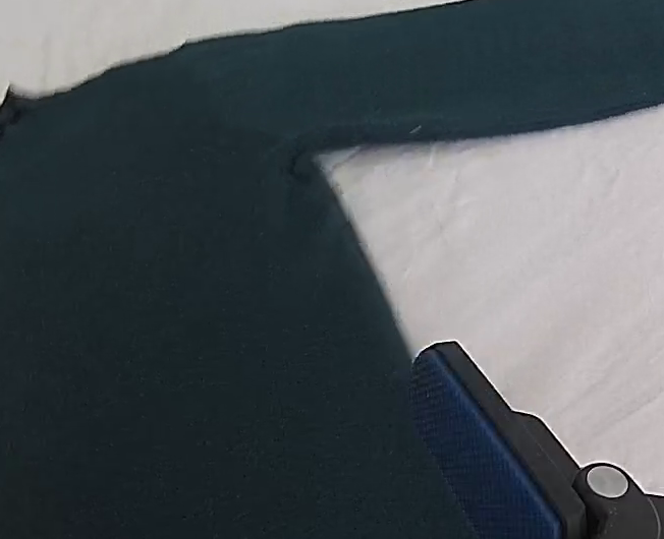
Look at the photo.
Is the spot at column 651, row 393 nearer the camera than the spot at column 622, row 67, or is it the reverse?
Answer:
spot at column 651, row 393
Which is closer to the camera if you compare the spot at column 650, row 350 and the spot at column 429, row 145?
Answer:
spot at column 650, row 350
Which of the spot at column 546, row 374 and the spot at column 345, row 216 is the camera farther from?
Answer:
spot at column 345, row 216
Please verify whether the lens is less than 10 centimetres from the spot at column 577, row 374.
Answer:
nope
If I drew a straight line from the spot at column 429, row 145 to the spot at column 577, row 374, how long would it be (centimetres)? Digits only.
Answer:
16.7
